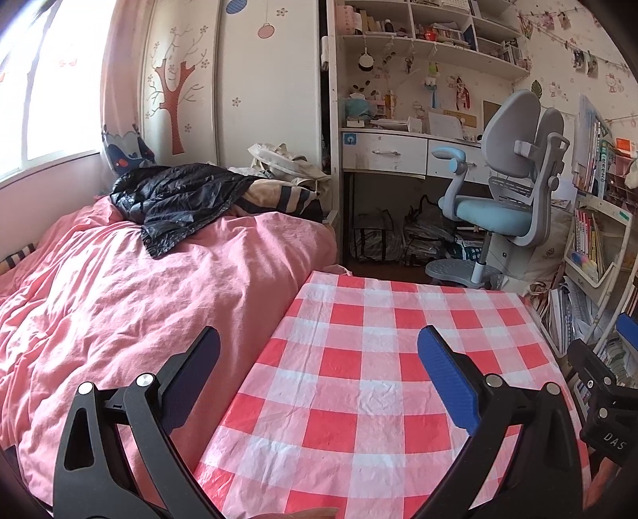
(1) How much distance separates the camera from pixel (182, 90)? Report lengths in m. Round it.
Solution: 1.01 m
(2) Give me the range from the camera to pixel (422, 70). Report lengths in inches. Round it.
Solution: 44 in
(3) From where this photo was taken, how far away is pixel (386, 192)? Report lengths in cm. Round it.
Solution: 162 cm
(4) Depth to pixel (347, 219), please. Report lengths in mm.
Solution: 1374 mm
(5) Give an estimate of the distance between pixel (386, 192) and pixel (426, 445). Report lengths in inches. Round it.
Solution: 63 in
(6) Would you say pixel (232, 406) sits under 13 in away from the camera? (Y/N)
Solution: Y
